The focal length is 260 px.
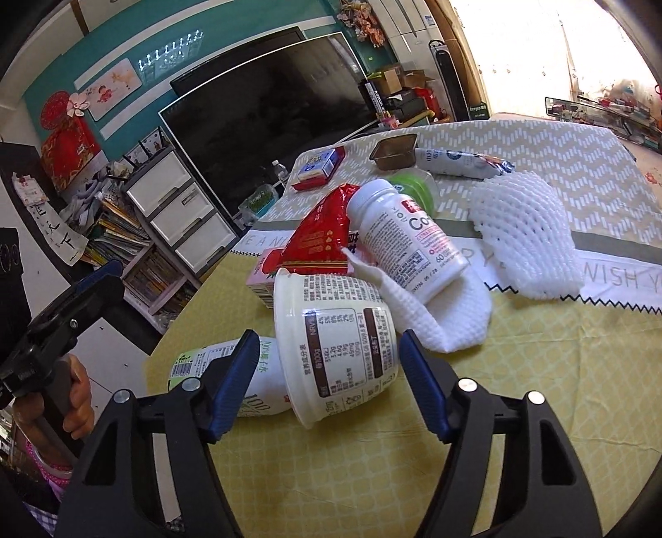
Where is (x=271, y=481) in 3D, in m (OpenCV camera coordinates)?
(-0.039, 0.145, 0.127)

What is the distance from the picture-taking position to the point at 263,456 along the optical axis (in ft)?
0.470

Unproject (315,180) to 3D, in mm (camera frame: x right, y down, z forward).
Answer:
(-22, -152, 411)

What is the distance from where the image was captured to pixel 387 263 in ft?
0.511

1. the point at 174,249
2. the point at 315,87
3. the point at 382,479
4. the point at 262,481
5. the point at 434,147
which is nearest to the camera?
the point at 382,479

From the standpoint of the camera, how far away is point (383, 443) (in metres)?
0.122

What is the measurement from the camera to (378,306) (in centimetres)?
12.2

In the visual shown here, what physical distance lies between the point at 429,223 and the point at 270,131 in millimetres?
1620

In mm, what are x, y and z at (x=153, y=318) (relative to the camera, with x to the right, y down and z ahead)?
(-1074, 296, 1270)

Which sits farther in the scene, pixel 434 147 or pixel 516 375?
pixel 434 147

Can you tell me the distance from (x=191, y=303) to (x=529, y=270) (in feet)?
1.336

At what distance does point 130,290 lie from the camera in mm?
1193

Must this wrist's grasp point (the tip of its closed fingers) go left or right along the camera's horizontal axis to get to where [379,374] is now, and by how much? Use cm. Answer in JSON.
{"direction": "right", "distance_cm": 2.3}

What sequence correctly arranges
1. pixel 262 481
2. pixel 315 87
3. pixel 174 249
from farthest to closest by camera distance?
pixel 315 87 > pixel 174 249 > pixel 262 481

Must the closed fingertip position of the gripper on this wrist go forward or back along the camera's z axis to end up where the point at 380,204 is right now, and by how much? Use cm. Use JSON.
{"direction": "forward", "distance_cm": 2.8}

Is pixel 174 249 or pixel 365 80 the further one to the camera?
pixel 365 80

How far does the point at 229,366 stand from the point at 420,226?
127 millimetres

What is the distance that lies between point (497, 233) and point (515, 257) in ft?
0.098

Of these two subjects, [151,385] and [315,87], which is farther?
[315,87]

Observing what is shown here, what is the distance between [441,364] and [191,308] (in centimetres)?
35.2

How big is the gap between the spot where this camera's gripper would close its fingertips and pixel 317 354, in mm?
25

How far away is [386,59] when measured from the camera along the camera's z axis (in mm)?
1789

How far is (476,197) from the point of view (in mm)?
202

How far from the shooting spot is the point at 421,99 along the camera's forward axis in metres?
1.692

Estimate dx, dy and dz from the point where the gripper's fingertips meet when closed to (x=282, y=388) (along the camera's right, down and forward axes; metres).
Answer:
(-0.029, 0.035, 0.012)

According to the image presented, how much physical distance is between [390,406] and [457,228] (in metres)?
0.165

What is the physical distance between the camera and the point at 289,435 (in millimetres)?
150
